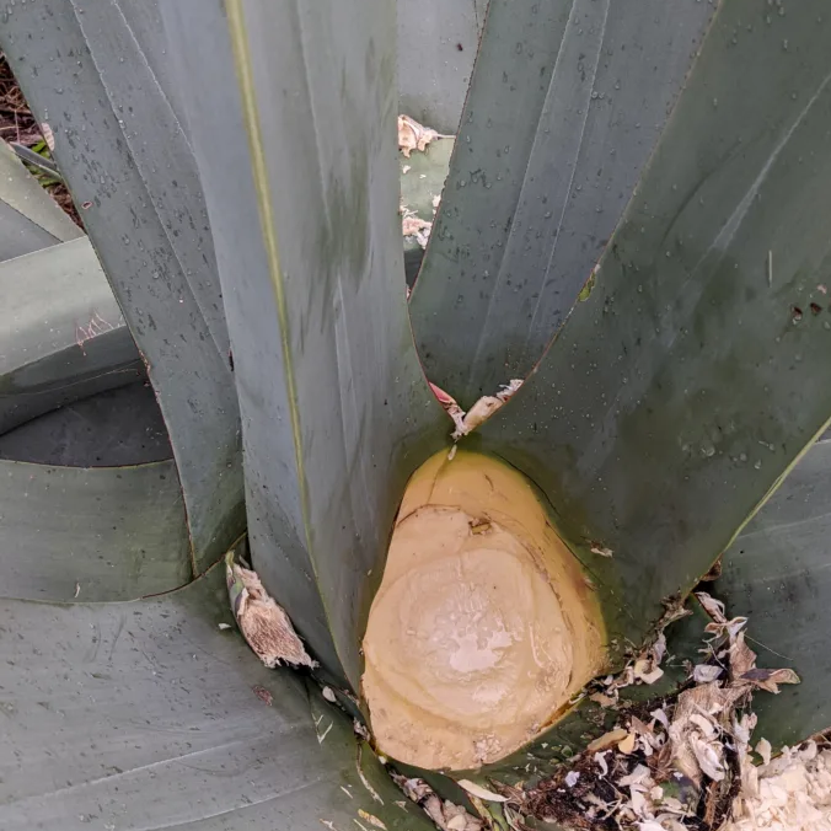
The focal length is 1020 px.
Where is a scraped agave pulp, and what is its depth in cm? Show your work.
Position in the image: (475, 618)
Opposite edges: (457, 770), (492, 460)
Size in the image = √((492 − 457)² + (770 − 460)²) = 312 px
True size ≈ 19.0 cm
Depth = focal length × true size / size in the image = 1020 × 19.0 / 312 = 62.1 cm
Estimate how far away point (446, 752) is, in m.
0.599
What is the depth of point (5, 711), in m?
0.434
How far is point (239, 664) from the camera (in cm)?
54.3
